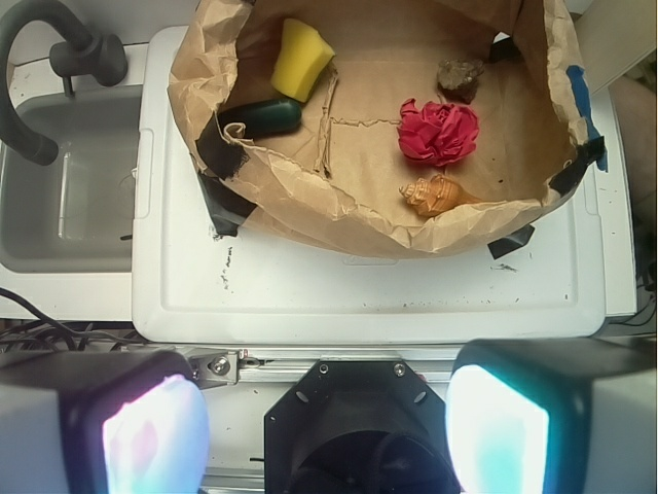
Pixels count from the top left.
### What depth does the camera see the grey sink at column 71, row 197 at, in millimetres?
348 mm from the camera.

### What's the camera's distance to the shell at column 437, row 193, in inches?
That's 10.2 in.

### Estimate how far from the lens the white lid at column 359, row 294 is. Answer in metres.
0.293 m or so.

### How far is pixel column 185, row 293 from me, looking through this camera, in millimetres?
299 mm, roughly.

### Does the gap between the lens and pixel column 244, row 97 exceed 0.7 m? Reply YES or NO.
NO

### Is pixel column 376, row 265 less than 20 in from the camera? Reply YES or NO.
YES

